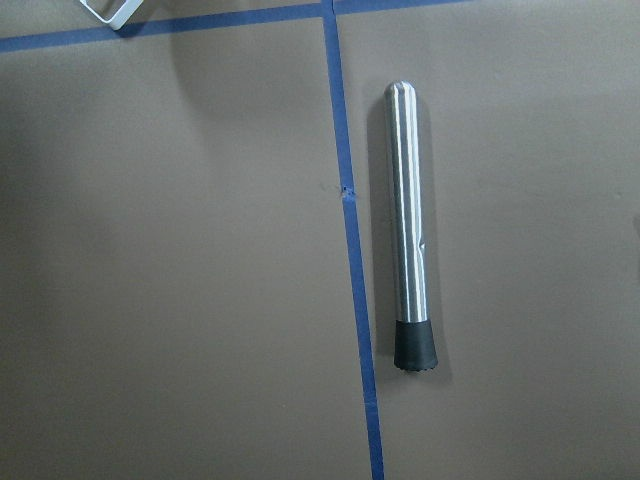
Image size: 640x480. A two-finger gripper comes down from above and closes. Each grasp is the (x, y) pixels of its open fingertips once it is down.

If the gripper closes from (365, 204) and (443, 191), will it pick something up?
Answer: Yes

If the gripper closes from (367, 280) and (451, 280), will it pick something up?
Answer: Yes

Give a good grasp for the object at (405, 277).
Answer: [[376, 228], [434, 225]]

